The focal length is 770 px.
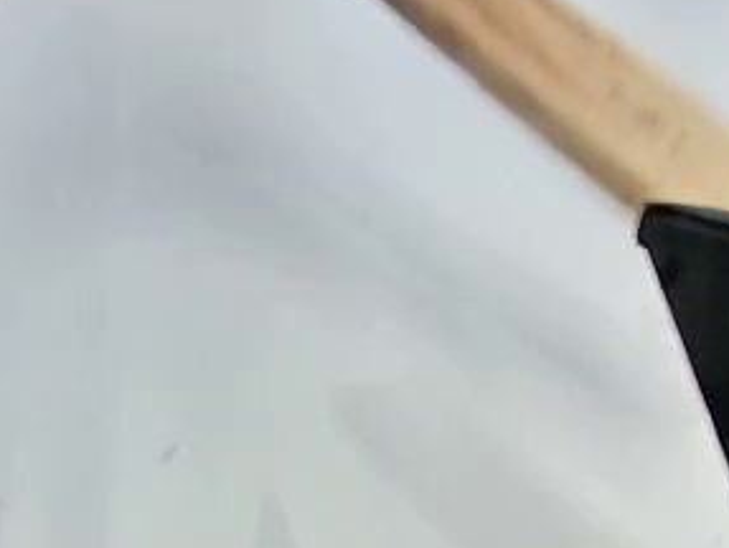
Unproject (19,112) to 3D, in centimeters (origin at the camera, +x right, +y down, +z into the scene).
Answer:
(-21.8, -10.2, 45.8)

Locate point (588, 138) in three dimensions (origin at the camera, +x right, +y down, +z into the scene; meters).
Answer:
(0.067, -0.042, 0.247)

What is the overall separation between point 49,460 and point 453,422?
5.84 inches

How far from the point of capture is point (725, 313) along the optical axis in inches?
3.51

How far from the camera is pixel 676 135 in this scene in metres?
0.251

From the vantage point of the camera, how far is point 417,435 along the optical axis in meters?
0.292

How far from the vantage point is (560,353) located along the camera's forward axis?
32.4 cm

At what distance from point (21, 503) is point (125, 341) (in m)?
0.079

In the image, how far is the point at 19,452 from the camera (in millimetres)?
274

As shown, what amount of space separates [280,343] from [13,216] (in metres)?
0.167

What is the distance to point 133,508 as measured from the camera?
26.2cm

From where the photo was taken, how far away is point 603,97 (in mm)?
254

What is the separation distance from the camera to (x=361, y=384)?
30.8 centimetres

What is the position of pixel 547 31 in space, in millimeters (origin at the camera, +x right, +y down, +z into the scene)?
(60, -81, 263)

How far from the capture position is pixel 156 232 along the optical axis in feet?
1.221

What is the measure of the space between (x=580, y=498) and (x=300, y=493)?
9.2 centimetres

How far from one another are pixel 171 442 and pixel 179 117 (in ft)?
0.777
